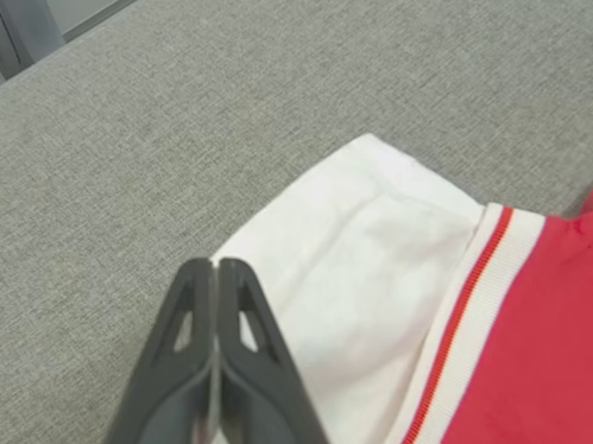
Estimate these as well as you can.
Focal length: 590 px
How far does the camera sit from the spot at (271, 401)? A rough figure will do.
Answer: Roughly 7cm from the viewpoint.
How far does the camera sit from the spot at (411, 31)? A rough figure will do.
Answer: Roughly 27cm from the viewpoint.
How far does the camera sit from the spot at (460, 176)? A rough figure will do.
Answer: Roughly 24cm from the viewpoint.
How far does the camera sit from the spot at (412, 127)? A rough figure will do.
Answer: Roughly 24cm from the viewpoint.
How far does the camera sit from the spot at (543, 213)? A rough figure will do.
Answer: Roughly 23cm from the viewpoint.
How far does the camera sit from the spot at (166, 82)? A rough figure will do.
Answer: Roughly 25cm from the viewpoint.
